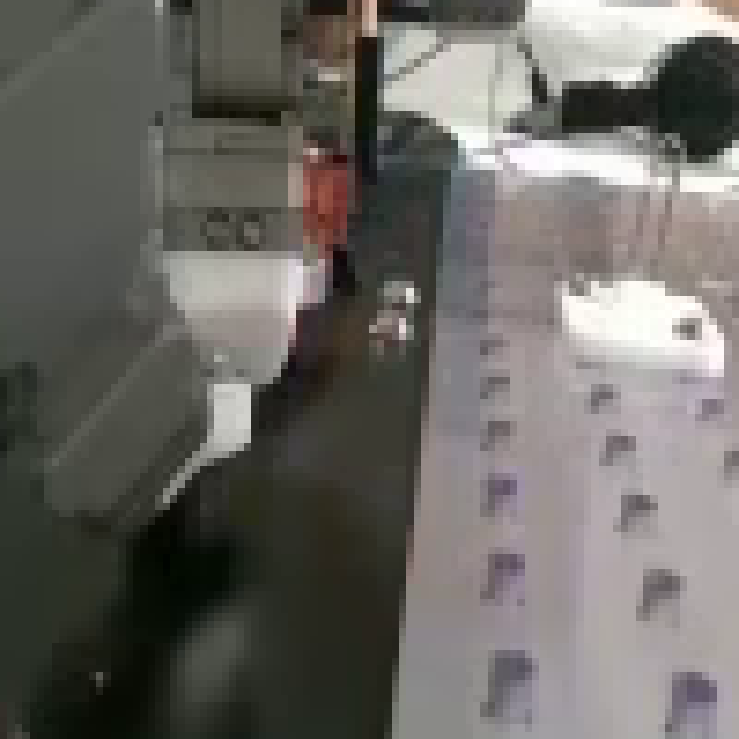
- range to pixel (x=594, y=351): 24 cm
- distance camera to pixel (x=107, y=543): 14 cm
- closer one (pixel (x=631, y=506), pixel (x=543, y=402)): pixel (x=631, y=506)
